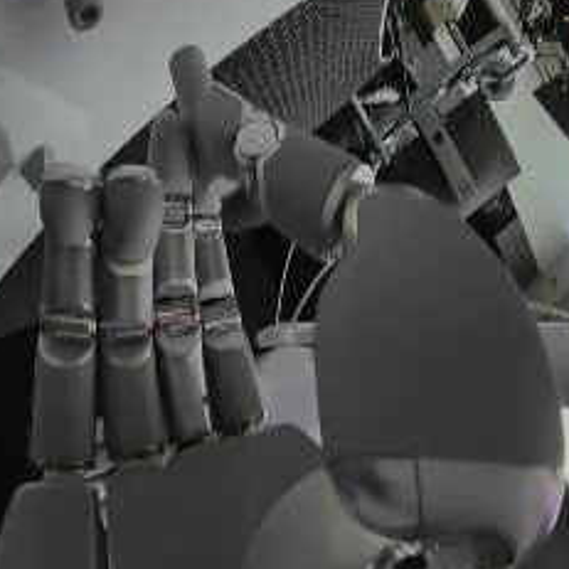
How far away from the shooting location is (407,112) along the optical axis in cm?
102.3

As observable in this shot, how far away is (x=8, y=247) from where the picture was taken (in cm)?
21.2

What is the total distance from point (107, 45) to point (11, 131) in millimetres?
62

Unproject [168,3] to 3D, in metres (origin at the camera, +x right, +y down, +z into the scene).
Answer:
(-0.057, -0.111, 0.132)

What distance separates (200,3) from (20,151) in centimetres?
12.0

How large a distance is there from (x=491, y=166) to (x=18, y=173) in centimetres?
139.3

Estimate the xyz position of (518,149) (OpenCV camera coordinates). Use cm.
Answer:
(223.8, -96.4, 255.8)

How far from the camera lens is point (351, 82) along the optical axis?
463 millimetres

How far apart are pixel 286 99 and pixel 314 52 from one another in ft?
0.25

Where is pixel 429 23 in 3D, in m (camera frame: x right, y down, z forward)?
(0.573, -0.787, 1.029)

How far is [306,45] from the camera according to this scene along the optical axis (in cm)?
27.8

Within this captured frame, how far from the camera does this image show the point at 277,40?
23.9cm

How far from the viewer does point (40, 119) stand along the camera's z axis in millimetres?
134

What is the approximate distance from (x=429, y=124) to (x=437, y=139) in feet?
0.16

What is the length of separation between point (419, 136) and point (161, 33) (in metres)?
1.14

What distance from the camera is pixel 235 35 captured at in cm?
19.5

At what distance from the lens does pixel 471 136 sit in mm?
1098

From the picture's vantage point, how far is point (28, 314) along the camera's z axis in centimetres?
37.7
